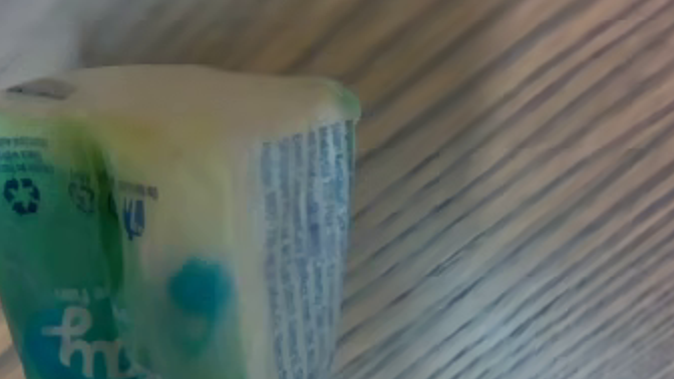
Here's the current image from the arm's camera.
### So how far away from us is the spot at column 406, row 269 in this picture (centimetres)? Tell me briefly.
Looks like 15.5 cm.

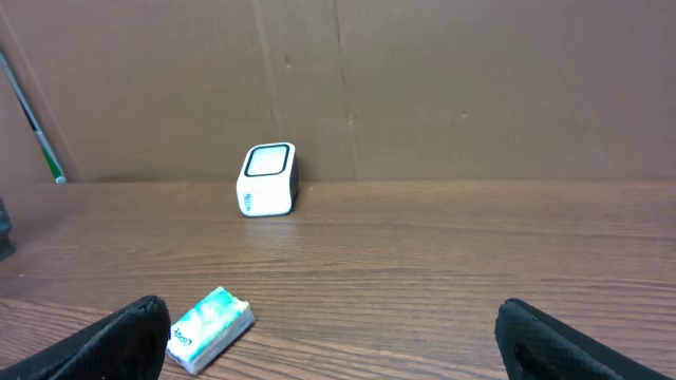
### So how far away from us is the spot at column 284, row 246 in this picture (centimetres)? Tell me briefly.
Looks like 48.0 cm.

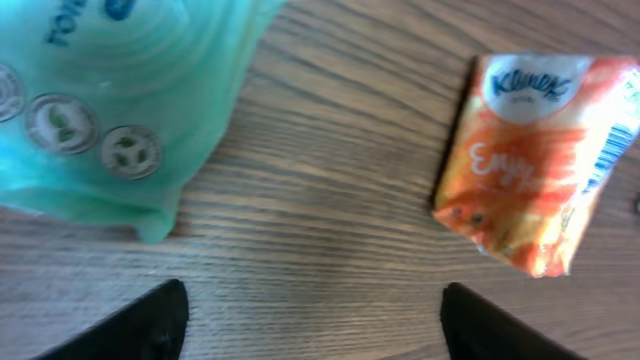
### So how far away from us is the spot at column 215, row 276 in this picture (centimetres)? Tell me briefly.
Looks like 12.5 cm.

